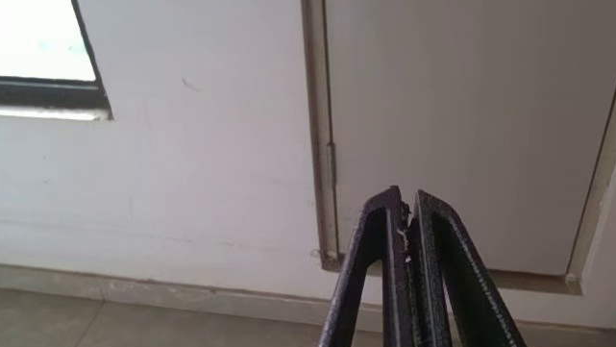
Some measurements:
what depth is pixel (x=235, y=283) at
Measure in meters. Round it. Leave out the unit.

1.5

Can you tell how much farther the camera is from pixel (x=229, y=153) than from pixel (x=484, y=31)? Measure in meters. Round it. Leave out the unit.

0.2

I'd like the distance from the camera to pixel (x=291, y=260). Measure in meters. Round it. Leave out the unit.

1.4

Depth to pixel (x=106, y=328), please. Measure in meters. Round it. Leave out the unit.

1.6

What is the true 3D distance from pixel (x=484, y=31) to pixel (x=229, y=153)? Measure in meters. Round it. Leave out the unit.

0.5

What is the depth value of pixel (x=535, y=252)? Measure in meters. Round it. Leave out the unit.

1.3

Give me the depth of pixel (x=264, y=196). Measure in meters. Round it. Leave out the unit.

1.3

